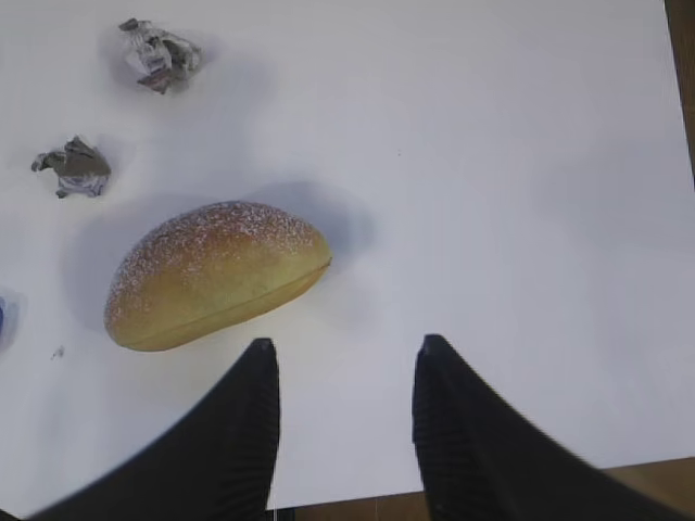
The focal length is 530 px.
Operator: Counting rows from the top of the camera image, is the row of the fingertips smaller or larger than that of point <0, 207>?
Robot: Larger.
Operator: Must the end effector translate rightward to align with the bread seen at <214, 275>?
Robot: No.
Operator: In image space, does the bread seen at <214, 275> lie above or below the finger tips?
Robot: Above.
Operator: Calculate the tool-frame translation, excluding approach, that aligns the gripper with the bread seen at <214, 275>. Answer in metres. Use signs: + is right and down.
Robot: [-0.059, 0.045]
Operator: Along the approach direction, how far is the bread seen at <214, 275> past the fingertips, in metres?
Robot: 0.123
